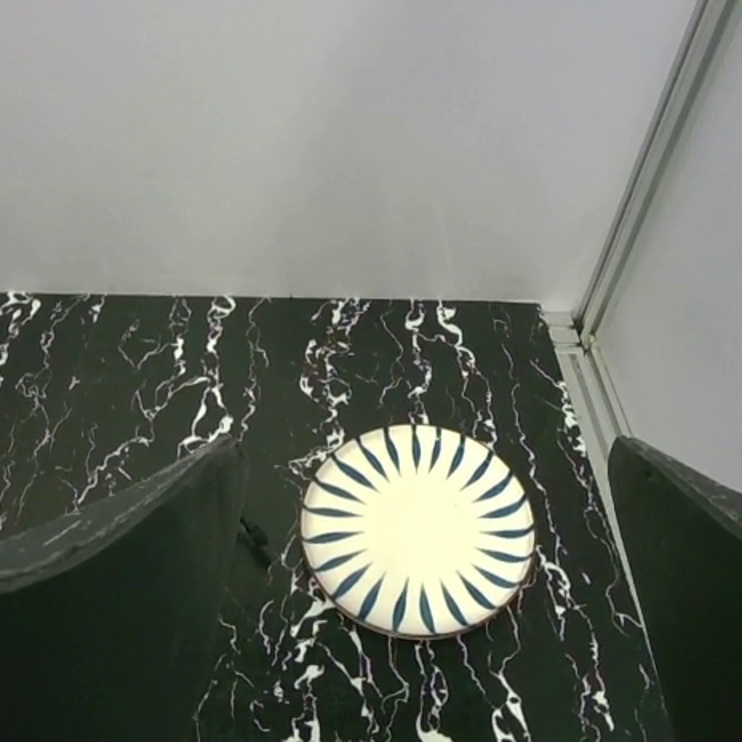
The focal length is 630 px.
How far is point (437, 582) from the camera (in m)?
0.509
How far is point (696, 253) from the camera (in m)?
0.565
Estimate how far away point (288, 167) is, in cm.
61.1
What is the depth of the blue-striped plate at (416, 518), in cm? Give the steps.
True span: about 19.8 cm
Opposite edges: (301, 531), (533, 531)
Span in pixels = 533 - 301 = 232 px
Depth = focal length * true span / span in pixels = 630 * 19.8 / 232 = 53.8 cm
